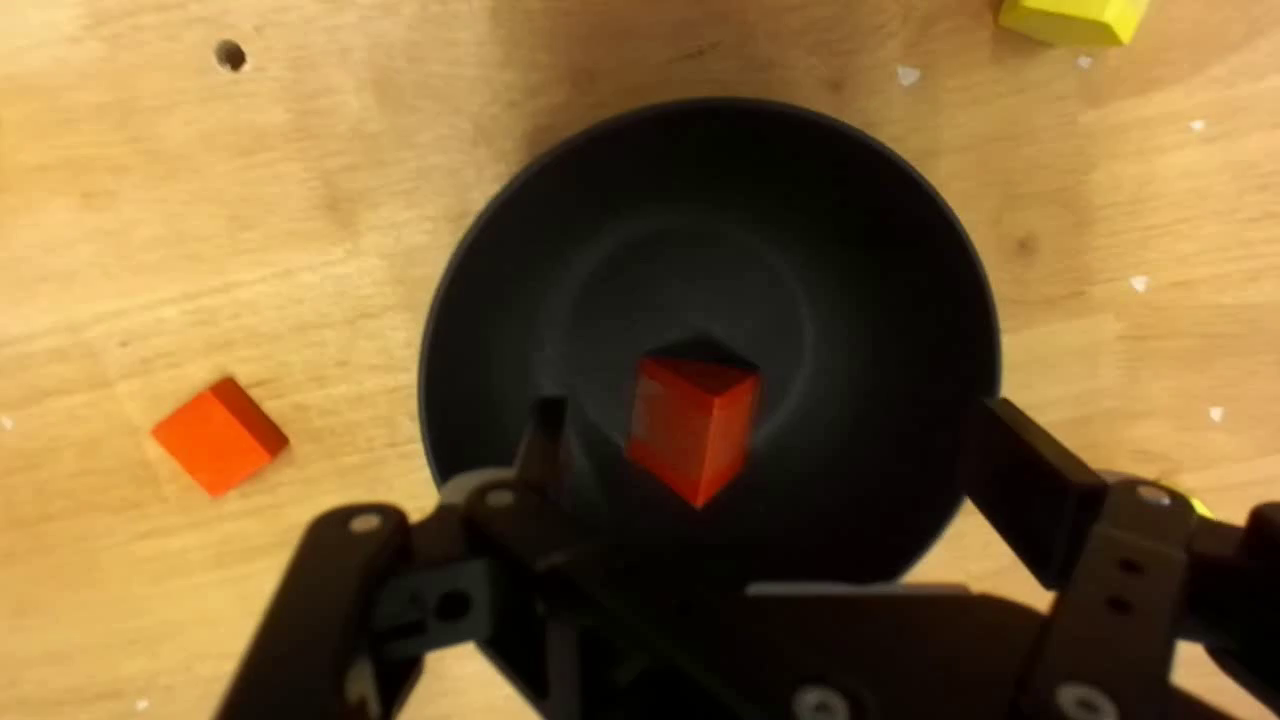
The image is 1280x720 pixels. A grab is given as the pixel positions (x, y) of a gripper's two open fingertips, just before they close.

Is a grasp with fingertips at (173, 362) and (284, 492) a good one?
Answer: Yes

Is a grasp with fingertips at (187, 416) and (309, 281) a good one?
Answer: No

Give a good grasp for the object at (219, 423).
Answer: [[136, 434], [322, 430]]

